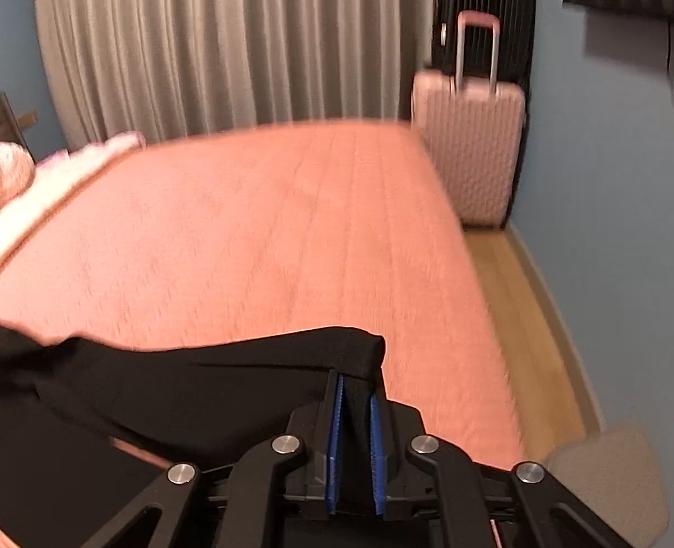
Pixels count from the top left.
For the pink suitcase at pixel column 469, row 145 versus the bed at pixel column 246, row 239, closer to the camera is the bed.
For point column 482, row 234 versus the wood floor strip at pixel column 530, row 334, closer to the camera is the wood floor strip at pixel column 530, row 334.
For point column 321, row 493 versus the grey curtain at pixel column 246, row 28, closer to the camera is point column 321, row 493.
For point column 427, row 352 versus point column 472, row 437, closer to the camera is point column 472, row 437.
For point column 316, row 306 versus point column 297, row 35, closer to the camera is point column 316, row 306.
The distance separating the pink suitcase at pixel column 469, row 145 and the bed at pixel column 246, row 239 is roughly 1.007 m.
